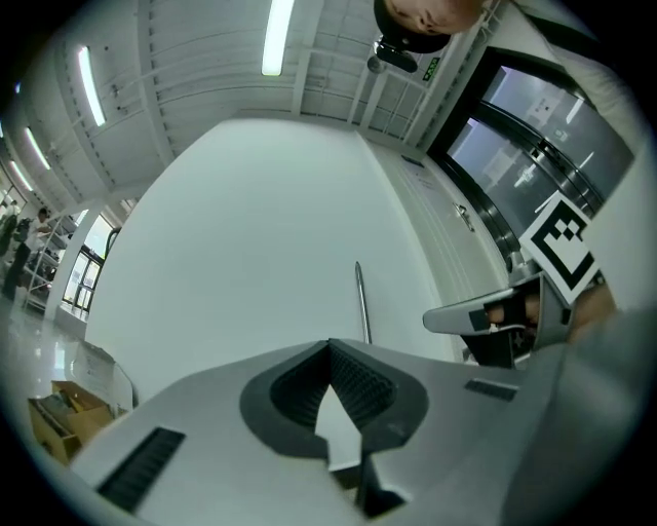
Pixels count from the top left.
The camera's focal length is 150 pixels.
> What's the camera depth reading for the spot at <313, 207>?
~26.3 in
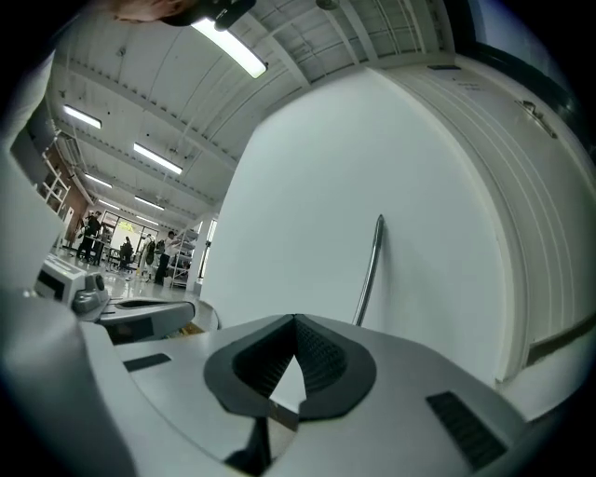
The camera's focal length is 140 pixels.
> What's the camera depth reading for the spot at <206, 172>?
~120.9 in
